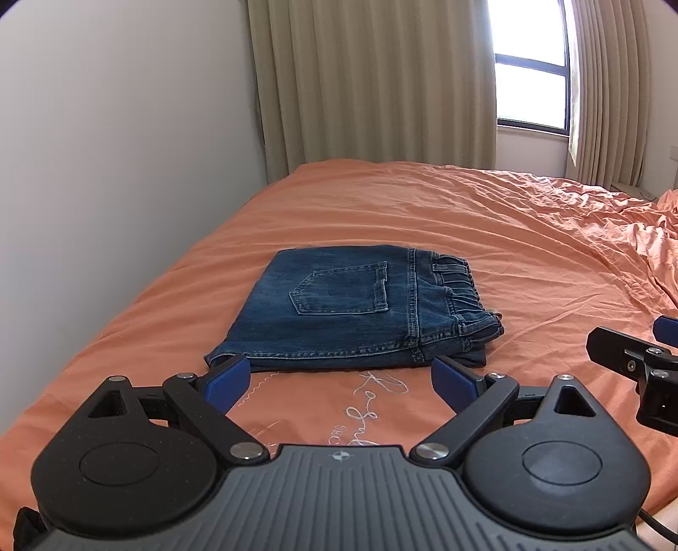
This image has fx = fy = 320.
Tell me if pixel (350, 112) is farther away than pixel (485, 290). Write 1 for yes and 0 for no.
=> 1
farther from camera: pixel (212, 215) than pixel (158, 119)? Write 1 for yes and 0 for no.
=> 1
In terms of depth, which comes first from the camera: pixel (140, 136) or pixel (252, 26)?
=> pixel (140, 136)
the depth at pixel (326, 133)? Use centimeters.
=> 159
